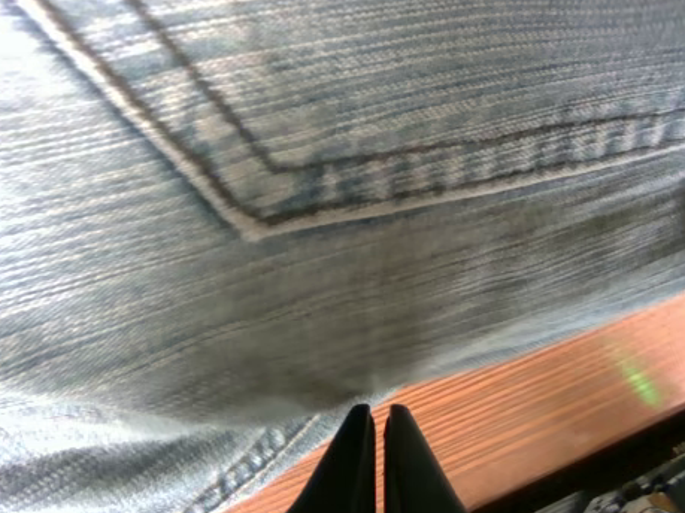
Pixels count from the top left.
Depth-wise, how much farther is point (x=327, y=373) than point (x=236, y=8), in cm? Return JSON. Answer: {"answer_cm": 7.1}
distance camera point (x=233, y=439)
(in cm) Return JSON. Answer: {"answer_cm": 15.9}
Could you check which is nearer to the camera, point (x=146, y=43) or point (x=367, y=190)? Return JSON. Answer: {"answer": "point (x=146, y=43)"}
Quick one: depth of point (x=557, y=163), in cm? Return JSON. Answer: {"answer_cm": 12.8}
